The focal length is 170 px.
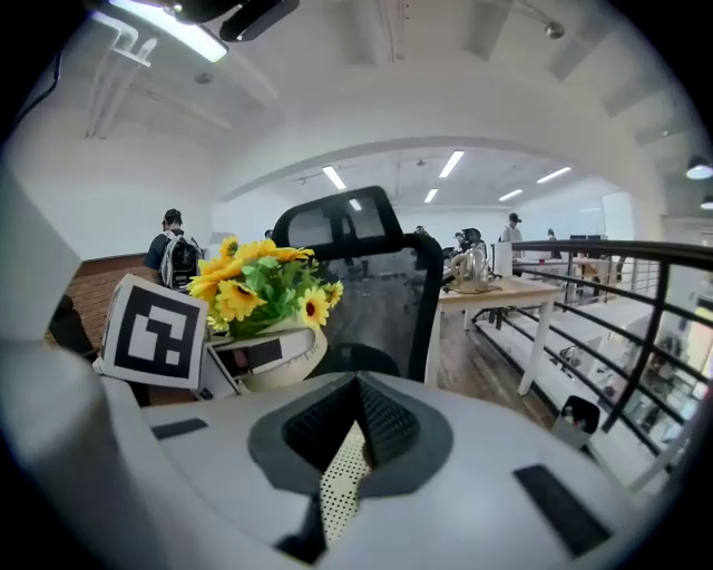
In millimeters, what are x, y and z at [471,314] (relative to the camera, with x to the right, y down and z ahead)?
(1667, 380, 2146)

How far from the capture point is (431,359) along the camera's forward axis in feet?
2.689

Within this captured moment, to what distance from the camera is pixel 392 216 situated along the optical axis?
0.374 m

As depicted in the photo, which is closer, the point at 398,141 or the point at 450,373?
the point at 450,373

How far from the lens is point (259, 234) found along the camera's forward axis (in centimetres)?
305.8

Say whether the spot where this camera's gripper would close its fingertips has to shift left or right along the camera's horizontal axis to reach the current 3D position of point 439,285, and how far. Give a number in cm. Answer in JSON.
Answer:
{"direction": "right", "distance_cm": 20.9}

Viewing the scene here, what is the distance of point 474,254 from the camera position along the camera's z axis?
79.6cm

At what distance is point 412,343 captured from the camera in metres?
0.405

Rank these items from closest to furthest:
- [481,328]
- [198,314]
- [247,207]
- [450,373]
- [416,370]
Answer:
[198,314] → [416,370] → [450,373] → [481,328] → [247,207]

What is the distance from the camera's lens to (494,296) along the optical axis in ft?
2.227

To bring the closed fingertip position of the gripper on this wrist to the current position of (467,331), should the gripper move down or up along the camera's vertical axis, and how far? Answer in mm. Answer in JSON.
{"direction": "down", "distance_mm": 485}

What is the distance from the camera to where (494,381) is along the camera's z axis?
1.008 metres

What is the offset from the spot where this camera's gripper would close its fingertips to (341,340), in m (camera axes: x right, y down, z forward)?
(-0.032, 0.092, 0.353)

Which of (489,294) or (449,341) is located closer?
(489,294)

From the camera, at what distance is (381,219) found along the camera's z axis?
1.281 feet

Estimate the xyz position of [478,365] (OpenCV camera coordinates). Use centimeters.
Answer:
(108.2, 68.5, 122.8)

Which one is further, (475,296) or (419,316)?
(475,296)

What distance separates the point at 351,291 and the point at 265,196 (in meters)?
3.891

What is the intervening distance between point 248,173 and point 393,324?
260.8cm

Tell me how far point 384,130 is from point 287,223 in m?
1.851

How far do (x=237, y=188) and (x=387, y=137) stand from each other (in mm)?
2044

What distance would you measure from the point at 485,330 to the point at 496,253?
3.471 ft

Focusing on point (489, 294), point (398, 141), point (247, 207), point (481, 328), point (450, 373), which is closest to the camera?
point (489, 294)

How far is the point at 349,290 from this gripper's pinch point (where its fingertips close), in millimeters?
357

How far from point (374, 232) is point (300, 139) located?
212.9 centimetres

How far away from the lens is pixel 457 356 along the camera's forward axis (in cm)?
141.7

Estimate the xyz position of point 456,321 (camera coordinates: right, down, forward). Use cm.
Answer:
(142.4, 47.0, 217.8)
